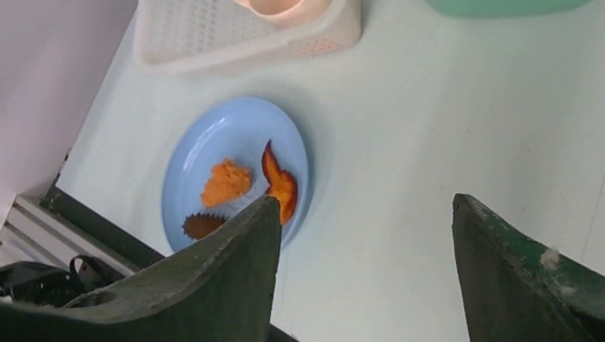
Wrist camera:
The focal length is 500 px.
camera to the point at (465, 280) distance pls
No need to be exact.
The distance from the camera to the point at (465, 280) is 127 millimeters.
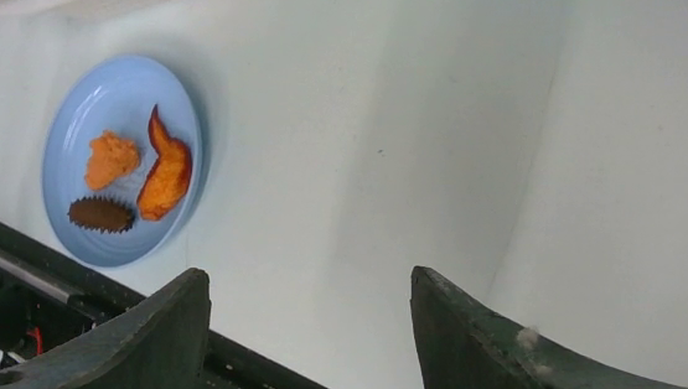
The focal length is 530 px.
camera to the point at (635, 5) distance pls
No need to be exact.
The distance from the camera to the point at (635, 5) is 345 millimeters.
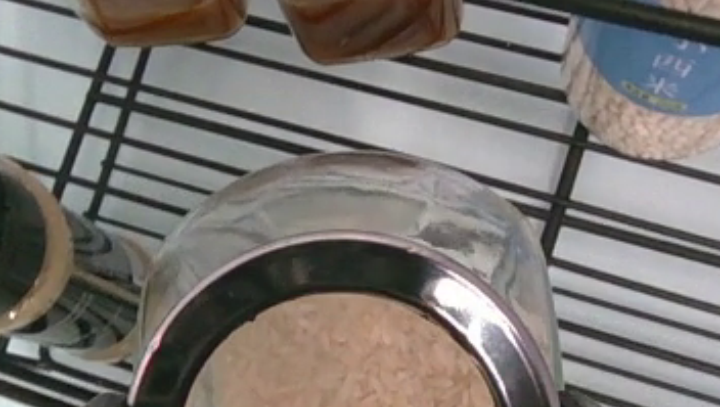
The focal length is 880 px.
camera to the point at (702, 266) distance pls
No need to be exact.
The distance from the camera to the point at (702, 266) is 394 millimeters.
